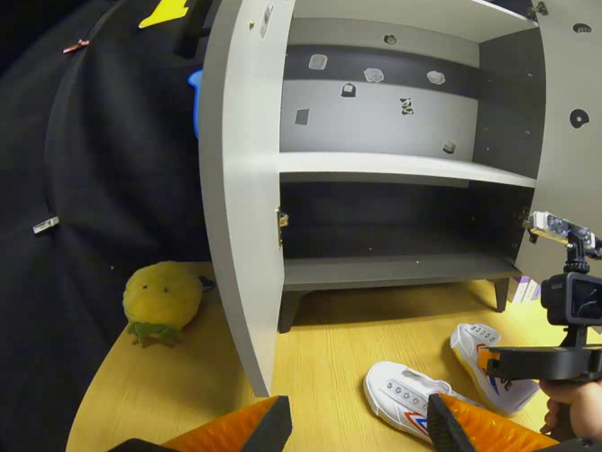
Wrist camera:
Input: What's the range from the camera to the open shoe cabinet seen at 396,272 (centimetres)? Format: JSON
Output: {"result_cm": 46.7}
Input: What's the range from the camera to the yellow plush toy seen at 161,299 (centimetres)? Format: JSON
Output: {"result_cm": 48.9}
Input: What's the range from the camera to the point at 238,131 (centimetres)? Format: JSON
Output: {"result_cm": 18.7}
Input: What's the range from the camera to the point at 250,379 (centimetres)? Format: JSON
Output: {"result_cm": 21.5}
Input: What's the range from the camera to the point at 132,193 (centimetres)? Format: JSON
Output: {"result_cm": 74.8}
